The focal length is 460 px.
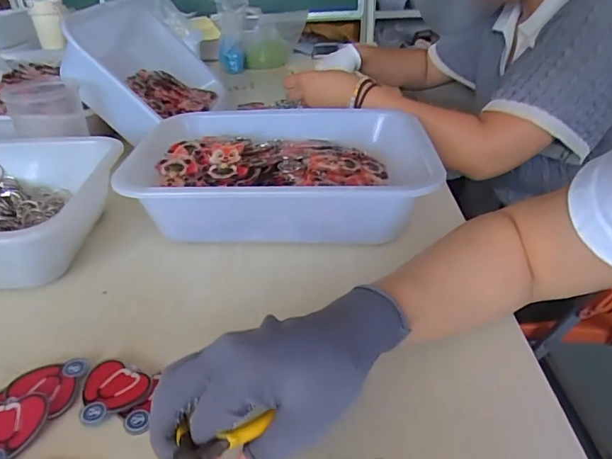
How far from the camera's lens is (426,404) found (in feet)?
1.055

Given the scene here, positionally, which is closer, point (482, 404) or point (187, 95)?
point (482, 404)

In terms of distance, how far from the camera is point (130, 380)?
33.0 cm

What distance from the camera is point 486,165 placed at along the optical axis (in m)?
0.625

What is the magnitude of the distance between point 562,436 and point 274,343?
0.196 metres

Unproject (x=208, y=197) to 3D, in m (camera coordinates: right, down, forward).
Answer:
(-0.091, -0.030, 0.427)

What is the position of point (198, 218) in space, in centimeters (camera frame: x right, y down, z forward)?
(-10.7, -1.1, 45.3)

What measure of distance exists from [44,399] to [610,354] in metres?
0.891

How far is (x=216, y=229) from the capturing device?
1.547 ft

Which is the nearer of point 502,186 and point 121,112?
point 121,112

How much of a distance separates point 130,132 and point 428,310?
1.714 ft

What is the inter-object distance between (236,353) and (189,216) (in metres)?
0.240

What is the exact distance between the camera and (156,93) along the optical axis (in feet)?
2.637

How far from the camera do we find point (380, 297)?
28.5 centimetres

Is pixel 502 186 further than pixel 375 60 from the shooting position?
No

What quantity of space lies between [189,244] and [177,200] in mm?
77

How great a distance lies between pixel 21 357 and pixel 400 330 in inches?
11.76

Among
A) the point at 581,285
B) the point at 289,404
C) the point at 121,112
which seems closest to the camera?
the point at 289,404

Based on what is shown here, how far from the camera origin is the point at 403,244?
1.572 ft

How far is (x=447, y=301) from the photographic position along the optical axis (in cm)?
32.1

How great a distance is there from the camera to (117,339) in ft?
1.232

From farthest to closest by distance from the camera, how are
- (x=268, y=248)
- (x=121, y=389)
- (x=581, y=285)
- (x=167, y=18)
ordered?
(x=167, y=18) → (x=268, y=248) → (x=581, y=285) → (x=121, y=389)

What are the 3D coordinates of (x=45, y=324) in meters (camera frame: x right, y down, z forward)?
(-0.228, 0.083, 0.388)
